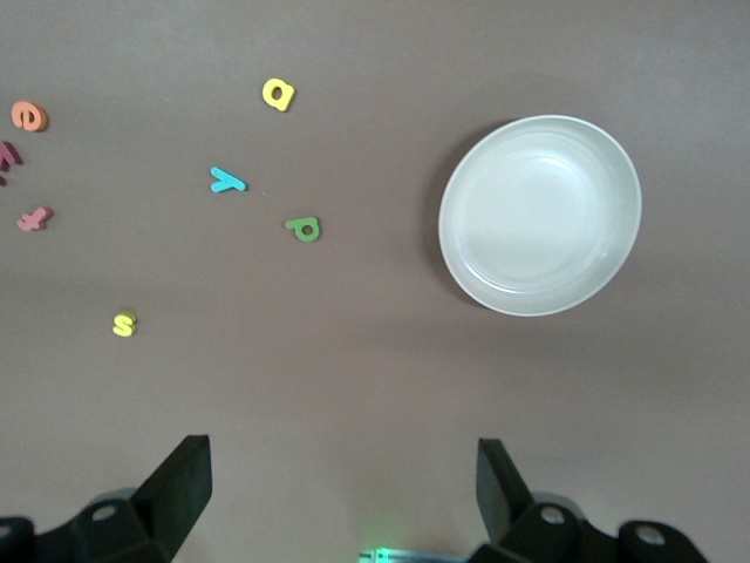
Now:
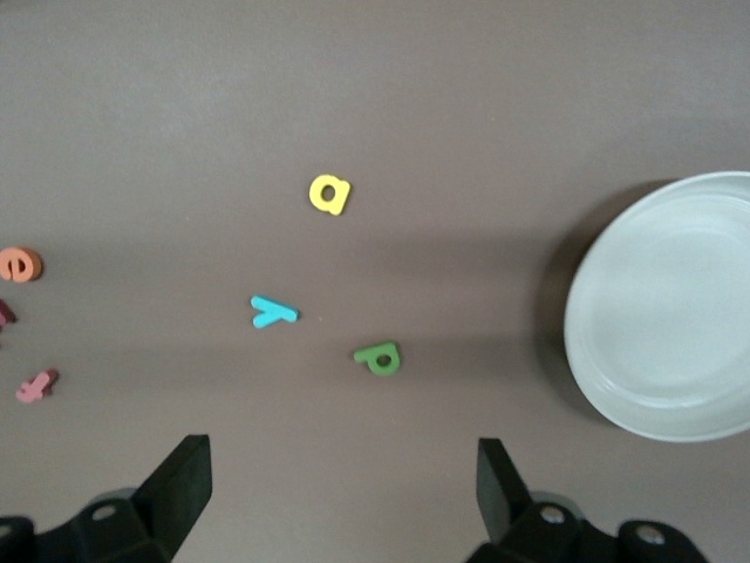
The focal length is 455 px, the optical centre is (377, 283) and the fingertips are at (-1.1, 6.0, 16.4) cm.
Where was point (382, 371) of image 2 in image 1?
[305, 238]
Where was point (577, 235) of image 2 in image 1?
[456, 151]
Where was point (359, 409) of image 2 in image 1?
[285, 267]
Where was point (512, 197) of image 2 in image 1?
[412, 115]
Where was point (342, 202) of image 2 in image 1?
[287, 102]
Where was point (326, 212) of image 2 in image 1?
[274, 107]
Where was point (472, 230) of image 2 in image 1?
[382, 138]
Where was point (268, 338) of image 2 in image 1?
[222, 201]
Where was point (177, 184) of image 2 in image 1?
[162, 70]
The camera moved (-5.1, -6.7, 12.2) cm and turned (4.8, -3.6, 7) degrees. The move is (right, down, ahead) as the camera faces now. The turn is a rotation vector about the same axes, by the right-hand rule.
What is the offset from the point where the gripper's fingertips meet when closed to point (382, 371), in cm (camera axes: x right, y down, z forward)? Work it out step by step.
Match in image 1: (305, 238)
Lens distortion: small
With the camera's turn undone = (305, 238) rotated by (-4.8, 3.6, -7) degrees = (332, 284)
Parallax in y = 284 - 371 = -87 px
Pixels from centre = 284 - 283 = 1 px
Depth = (focal length * move down - pixels from centre * move ahead) / parallax = (455 * (-6.7) - 1 * 12.2) / (-87) = (-3048.5 - 12.2) / (-87) = -3060.7 / (-87) = 35.2 cm
Right of the camera = (x - centre x) * depth / focal length = (382 - 377) * 35.2 / 455 = 0.4 cm
Down from the camera = (y - centre y) * depth / focal length = (371 - 283) * 35.2 / 455 = 6.8 cm
Offset = (right, down, depth) - fingertips = (0.4, 6.8, 35.2) - (-1.1, 6.0, 16.4) = (1.5, 0.8, 18.8) cm
Between the fingers? no
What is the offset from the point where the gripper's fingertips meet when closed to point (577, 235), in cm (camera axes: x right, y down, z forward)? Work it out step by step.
Match in image 1: (456, 151)
Lens distortion: small
With the camera's turn undone = (456, 151) rotated by (-4.8, 3.6, -7) degrees = (469, 180)
Parallax in x = 469 - 577 = -108 px
Pixels from centre = 469 - 377 = 92 px
Depth = (focal length * move right - pixels from centre * move ahead) / parallax = (455 * (-5.1) - 92 * 12.2) / (-108) = (-2320.5 - 1122.4) / (-108) = -3442.9 / (-108) = 31.9 cm
Right of the camera = (x - centre x) * depth / focal length = (577 - 377) * 31.9 / 455 = 14.0 cm
Down from the camera = (y - centre y) * depth / focal length = (235 - 283) * 31.9 / 455 = -3.4 cm
Offset = (right, down, depth) - fingertips = (14.0, -3.4, 31.9) - (-1.1, 6.0, 16.4) = (15.1, -9.4, 15.5) cm
Between the fingers? no
